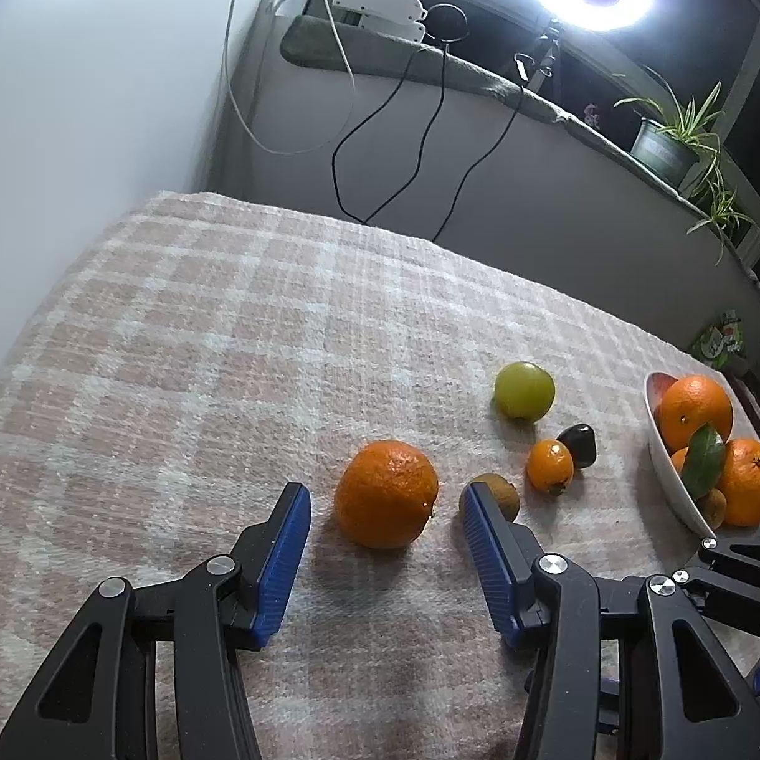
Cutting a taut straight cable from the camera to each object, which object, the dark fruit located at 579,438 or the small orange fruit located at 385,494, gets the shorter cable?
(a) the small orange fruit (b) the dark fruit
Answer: a
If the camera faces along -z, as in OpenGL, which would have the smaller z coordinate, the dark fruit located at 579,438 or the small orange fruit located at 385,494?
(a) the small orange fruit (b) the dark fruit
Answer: b
